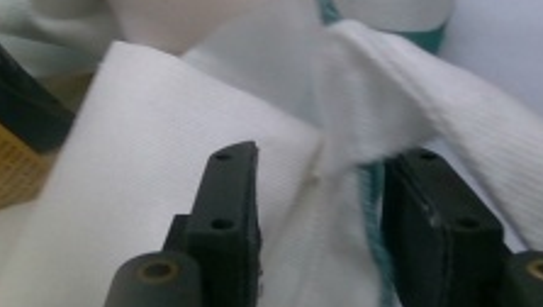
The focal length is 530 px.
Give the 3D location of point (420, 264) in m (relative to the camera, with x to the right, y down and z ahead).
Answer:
(0.023, 0.018, 0.083)

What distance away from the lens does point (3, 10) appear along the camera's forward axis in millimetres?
174

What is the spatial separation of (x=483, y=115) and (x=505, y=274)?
0.093 feet

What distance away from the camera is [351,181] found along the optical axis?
0.105m

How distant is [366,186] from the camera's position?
0.340 feet

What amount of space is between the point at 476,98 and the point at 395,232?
2.7cm

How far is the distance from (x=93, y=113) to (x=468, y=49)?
146 millimetres

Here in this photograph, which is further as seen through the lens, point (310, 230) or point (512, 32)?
point (512, 32)

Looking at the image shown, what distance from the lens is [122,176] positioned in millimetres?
115

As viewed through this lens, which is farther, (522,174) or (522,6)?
(522,6)

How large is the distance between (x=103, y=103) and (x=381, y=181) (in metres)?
0.069

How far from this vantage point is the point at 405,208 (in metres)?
0.089

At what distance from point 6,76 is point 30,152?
22 millimetres

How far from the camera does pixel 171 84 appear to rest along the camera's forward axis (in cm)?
12.9

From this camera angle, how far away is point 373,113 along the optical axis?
9.7 cm

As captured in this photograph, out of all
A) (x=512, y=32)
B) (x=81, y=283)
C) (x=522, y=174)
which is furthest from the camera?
(x=512, y=32)

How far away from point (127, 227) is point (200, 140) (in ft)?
0.085

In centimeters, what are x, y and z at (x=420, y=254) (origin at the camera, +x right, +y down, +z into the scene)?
(2.3, 1.6, 8.3)

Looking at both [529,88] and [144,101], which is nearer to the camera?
[144,101]

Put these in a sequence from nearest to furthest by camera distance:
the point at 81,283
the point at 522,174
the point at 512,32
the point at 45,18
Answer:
the point at 522,174, the point at 81,283, the point at 45,18, the point at 512,32

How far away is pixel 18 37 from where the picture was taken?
182 mm

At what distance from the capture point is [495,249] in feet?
0.240

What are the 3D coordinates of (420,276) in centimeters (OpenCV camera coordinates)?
(2.4, 1.9, 8.4)
